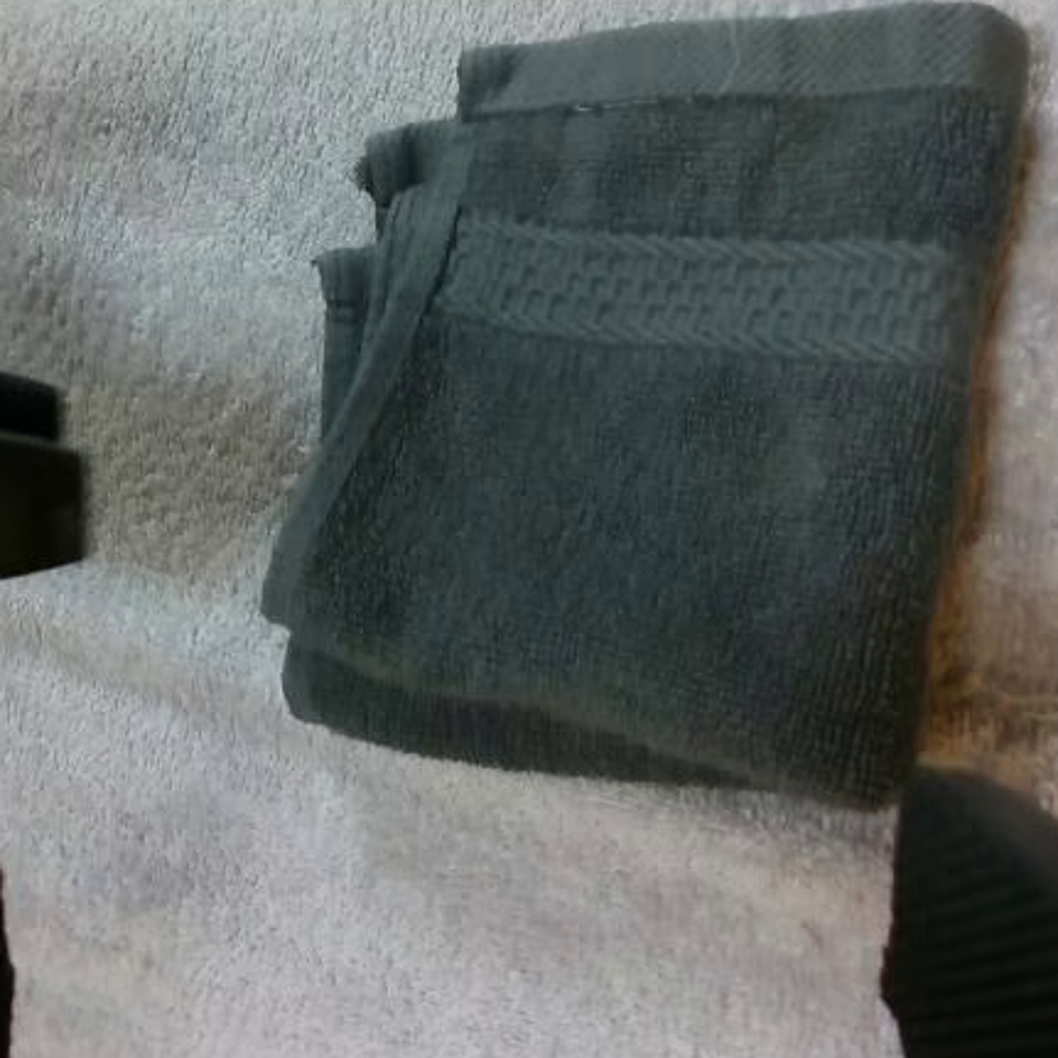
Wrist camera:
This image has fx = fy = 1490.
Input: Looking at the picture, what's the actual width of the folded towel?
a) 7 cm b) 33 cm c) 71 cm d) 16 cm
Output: d
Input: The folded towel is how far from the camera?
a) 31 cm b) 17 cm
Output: a
